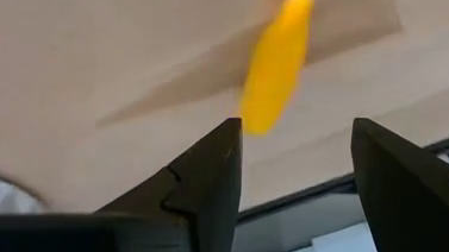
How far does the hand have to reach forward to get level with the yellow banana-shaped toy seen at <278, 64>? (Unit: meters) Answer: 0.021
